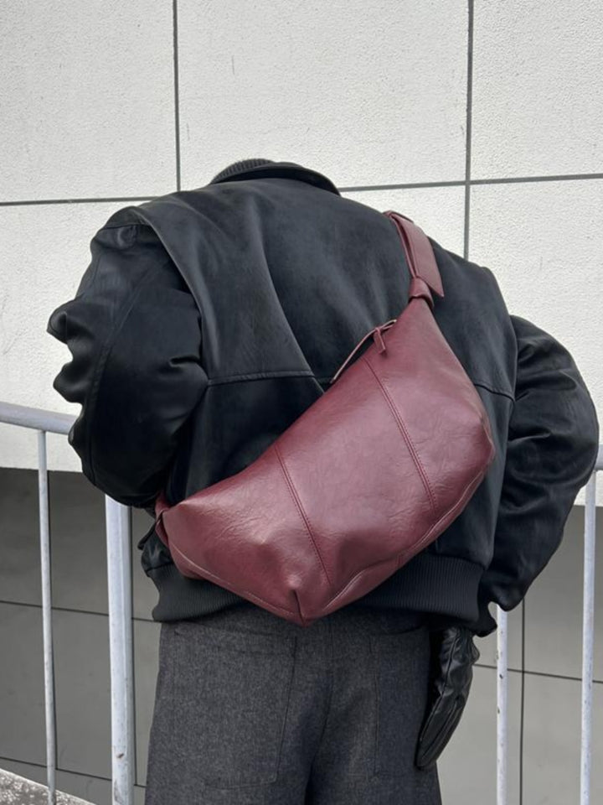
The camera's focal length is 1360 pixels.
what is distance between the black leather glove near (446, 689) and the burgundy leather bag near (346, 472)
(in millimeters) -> Around 382 mm.
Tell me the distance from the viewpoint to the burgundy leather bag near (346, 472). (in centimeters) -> Around 150 cm.
